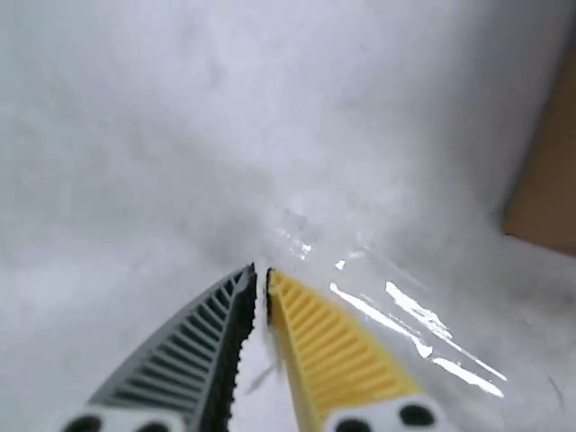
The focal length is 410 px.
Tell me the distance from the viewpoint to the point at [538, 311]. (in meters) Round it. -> 0.16 m.
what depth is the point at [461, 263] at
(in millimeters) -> 152 mm.
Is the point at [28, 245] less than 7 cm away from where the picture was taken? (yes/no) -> No.
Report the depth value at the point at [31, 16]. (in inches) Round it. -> 5 in.
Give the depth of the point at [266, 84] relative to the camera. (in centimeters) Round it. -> 14 cm.
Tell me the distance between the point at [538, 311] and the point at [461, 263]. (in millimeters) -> 37 mm.
